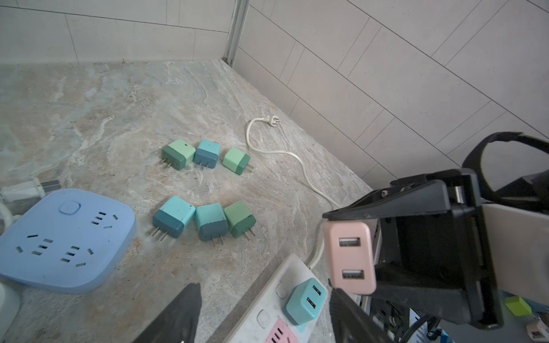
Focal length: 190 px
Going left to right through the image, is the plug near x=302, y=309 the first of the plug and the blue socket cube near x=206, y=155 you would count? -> no
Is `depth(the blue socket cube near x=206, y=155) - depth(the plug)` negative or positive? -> positive
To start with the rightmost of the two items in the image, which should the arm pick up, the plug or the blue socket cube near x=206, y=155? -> the plug
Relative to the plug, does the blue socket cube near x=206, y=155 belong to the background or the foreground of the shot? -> the background
